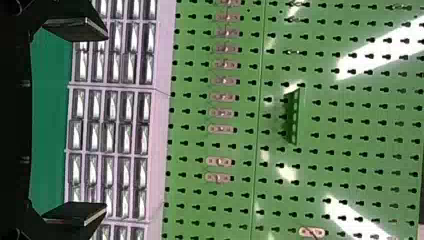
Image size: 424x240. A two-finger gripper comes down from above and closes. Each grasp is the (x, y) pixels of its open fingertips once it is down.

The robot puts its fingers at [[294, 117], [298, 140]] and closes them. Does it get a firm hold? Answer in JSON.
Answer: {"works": false, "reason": "too_narrow"}

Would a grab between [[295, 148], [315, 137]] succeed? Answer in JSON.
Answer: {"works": false, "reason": "slips"}

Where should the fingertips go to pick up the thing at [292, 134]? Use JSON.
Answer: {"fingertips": [[285, 116], [309, 123]]}

